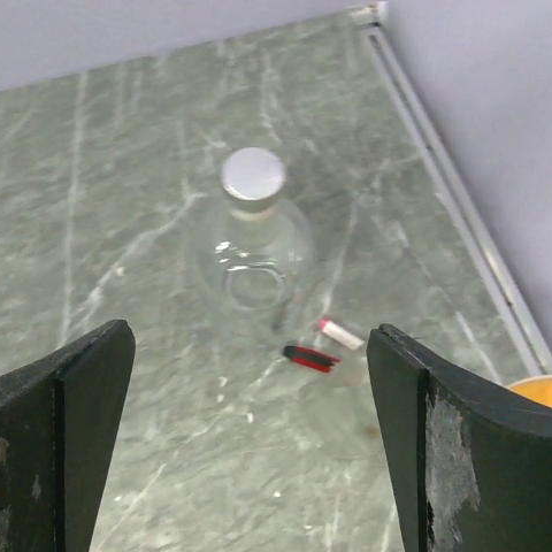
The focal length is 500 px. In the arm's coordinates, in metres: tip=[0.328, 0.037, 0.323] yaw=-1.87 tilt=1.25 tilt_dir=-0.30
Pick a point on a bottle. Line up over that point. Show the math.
Bottle: at (251, 250)
Where the gripper would land: (256, 425)
Gap right in the picture ≈ -0.004 m
Gap up in the picture ≈ 0.096 m
Picture right, in the arm's axes = (cos(yaw), sin(yaw)) = (cos(-1.87), sin(-1.87)) = (-0.295, -0.956)
Picture up, in the arm's axes = (-sin(yaw), cos(yaw)) = (0.956, -0.295)
Move = gap right · picture right + gap up · picture up = -0.004 · (-0.295, -0.956) + 0.096 · (0.956, -0.295) = (0.093, -0.024) m
New position = tip + move = (0.328, 0.037) + (0.093, -0.024) = (0.421, 0.013) m
Distance to move = √(0.093² + (-0.024)²) = 0.096 m
Already lined up (within 0.02 m)? 0.096 ≥ 0.02, so no
